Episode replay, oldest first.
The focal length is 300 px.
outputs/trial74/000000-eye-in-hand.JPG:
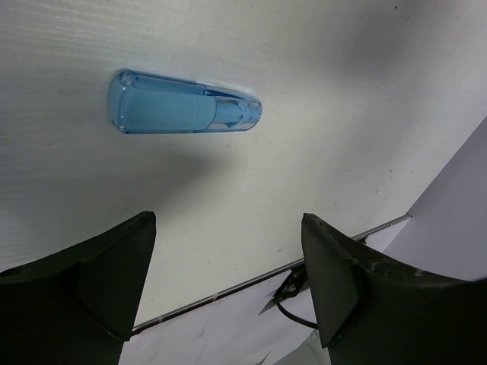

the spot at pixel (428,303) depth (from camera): 49 mm
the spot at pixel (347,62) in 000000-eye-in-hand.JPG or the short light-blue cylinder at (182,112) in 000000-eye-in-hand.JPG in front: The short light-blue cylinder at (182,112) in 000000-eye-in-hand.JPG
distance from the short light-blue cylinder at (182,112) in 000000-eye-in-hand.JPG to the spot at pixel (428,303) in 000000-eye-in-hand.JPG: 123 mm
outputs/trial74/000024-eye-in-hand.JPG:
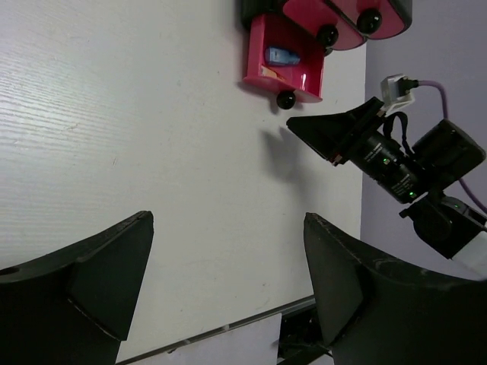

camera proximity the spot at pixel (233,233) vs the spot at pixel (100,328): The spot at pixel (100,328)
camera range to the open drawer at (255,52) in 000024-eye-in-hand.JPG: 408 mm
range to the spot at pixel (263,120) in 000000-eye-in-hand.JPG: 196 mm
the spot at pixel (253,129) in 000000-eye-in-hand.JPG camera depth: 197 mm
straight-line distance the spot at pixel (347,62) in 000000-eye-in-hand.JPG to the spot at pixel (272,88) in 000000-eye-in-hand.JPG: 65 mm
